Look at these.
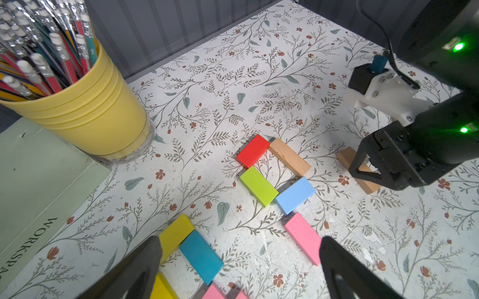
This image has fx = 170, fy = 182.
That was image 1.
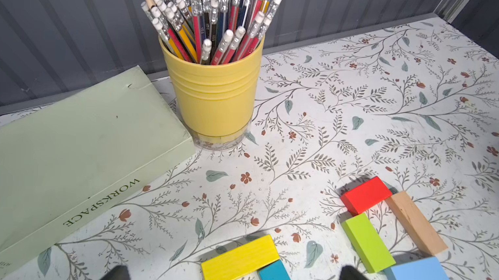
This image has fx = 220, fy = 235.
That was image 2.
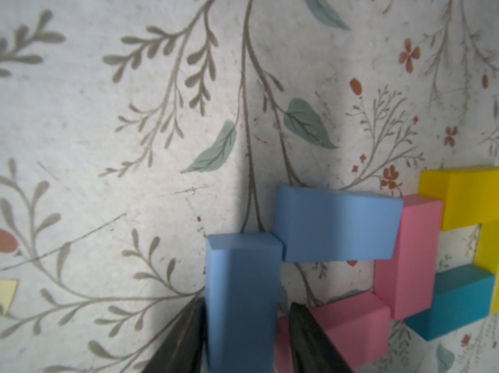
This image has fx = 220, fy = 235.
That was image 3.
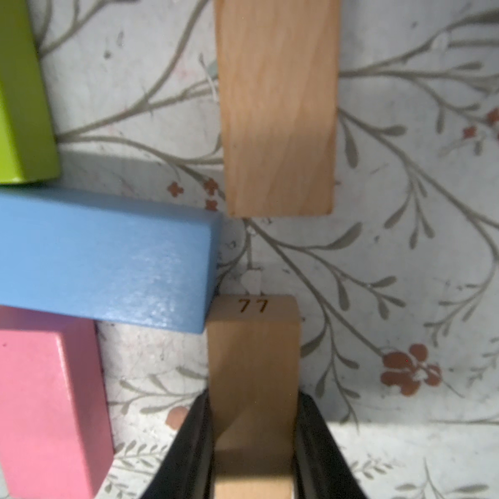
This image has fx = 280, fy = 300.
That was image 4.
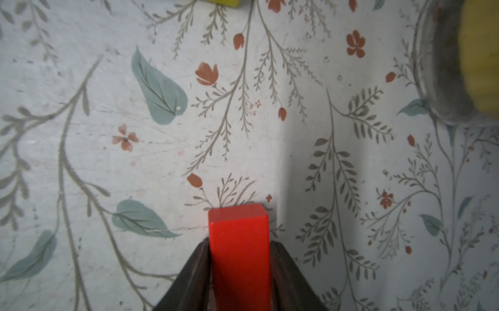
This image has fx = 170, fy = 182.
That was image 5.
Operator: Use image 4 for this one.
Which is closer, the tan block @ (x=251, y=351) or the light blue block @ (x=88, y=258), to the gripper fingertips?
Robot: The tan block.
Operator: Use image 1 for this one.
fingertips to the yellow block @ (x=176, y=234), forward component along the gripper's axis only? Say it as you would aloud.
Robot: Ten centimetres.
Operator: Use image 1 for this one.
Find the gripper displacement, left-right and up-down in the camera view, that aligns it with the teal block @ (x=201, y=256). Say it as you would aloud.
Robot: Left five centimetres; down fourteen centimetres.
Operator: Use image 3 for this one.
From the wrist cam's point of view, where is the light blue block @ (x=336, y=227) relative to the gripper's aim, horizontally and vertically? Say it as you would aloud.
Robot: Right four centimetres; up three centimetres.
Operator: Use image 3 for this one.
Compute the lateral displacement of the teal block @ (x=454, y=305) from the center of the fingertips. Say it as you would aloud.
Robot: Right thirteen centimetres.
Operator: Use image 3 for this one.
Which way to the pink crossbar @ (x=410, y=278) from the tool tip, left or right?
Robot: Right.
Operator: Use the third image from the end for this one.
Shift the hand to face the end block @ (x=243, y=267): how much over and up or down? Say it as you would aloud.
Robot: Left zero centimetres; up three centimetres.
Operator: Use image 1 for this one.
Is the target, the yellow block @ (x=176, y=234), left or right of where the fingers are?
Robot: Left.
